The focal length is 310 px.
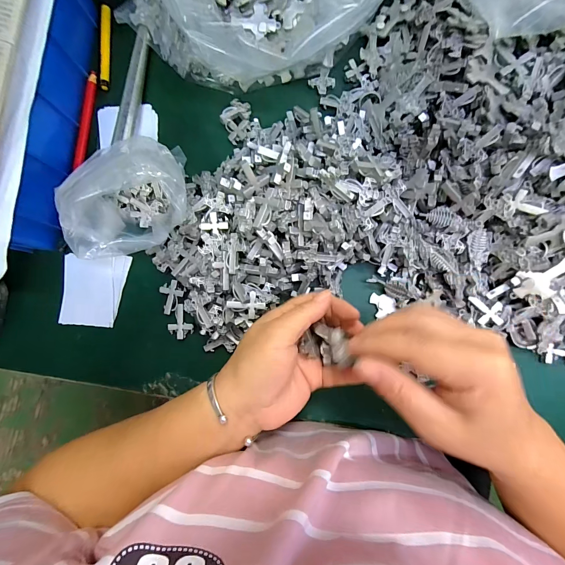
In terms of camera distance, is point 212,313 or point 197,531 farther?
point 212,313

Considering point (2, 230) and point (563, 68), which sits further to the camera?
point (563, 68)

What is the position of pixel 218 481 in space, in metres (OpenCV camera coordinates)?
(-0.041, 0.127, 0.190)

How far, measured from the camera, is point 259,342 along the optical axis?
21.0 cm

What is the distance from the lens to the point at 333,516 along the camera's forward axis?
191 mm

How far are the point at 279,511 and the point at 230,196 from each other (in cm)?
23.5

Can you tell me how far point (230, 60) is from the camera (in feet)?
0.85

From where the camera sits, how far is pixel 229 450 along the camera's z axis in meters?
0.21

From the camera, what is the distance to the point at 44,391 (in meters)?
1.06

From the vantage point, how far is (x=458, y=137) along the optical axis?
26.2 cm

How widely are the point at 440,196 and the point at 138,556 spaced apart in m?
0.33

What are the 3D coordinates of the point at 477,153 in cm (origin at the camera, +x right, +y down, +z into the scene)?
(15.9, -10.4, 25.7)

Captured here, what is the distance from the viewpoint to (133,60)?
31.1 centimetres

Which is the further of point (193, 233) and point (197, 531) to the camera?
point (193, 233)

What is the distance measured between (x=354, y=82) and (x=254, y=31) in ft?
0.36

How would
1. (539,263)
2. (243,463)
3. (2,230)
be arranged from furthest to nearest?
(539,263) > (2,230) > (243,463)

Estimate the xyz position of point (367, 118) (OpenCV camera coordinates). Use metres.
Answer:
(0.081, -0.157, 0.301)

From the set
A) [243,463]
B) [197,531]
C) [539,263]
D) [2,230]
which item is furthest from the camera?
[539,263]

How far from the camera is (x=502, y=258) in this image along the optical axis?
0.863 feet

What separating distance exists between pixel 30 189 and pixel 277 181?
22.0 centimetres

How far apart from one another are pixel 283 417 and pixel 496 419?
132 mm

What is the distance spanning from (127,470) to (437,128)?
1.194 ft

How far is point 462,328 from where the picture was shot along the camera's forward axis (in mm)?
185
